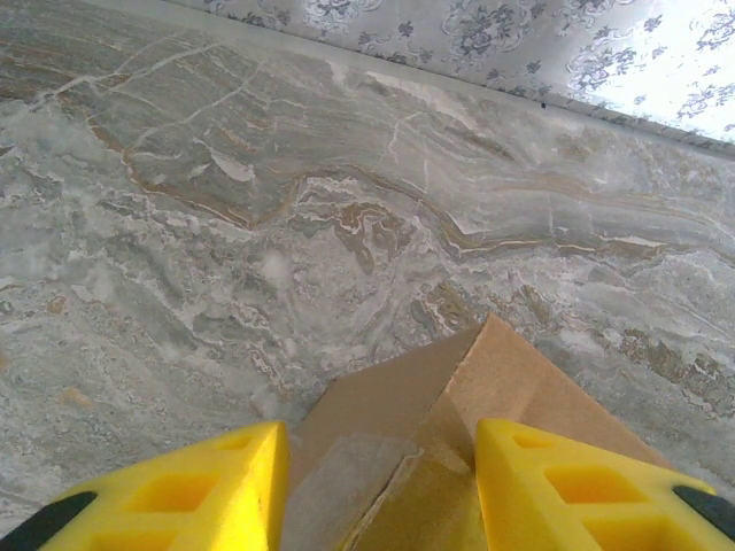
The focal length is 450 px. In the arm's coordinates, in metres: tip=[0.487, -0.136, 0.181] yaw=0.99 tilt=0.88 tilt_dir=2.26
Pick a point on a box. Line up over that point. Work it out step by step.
Box: pixel (384, 448)
Where the gripper would land: (343, 447)
Offset right in the picture ≈ 0.007 m
Offset up in the picture ≈ 0.001 m
Picture right, in the arm's axes = (cos(yaw), sin(yaw)) = (cos(0.99), sin(0.99)) = (0.549, 0.836)
Picture up, in the arm's axes = (-sin(yaw), cos(yaw)) = (-0.836, 0.549)
Move = offset right * picture right + offset up * picture up = 0.007 * (0.549, 0.836) + 0.001 * (-0.836, 0.549) = (0.003, 0.006) m
Goal = tip + move = (0.487, -0.136) + (0.003, 0.006) = (0.490, -0.130) m
Distance to move = sqrt(0.003^2 + 0.006^2) = 0.007 m
Lined up before moving (within 0.02 m)? 0.007 < 0.02, so yes
